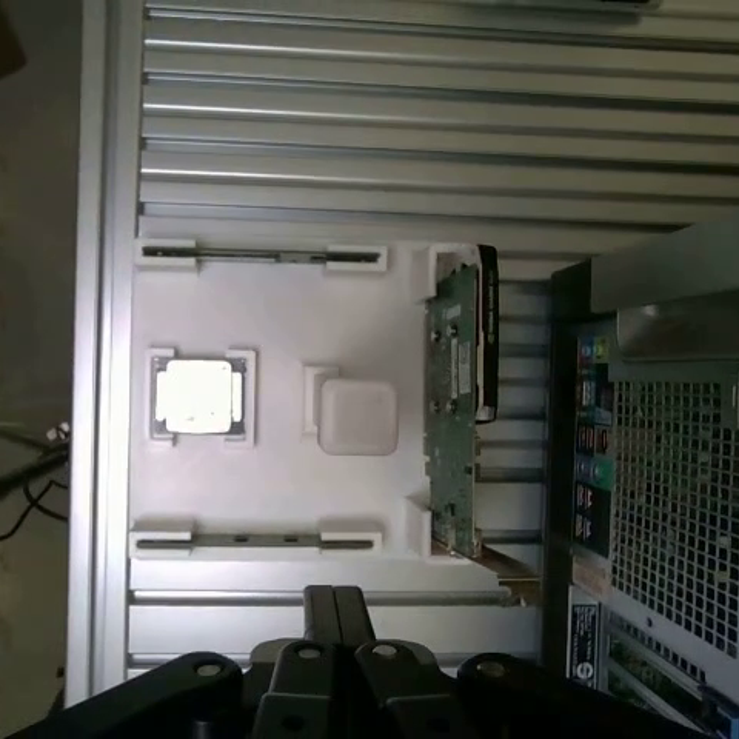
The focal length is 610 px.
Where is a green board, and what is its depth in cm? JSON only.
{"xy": [451, 322], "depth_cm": 32.3}
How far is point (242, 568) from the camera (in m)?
0.368
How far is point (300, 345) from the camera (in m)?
0.362
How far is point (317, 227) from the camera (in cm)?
37.1
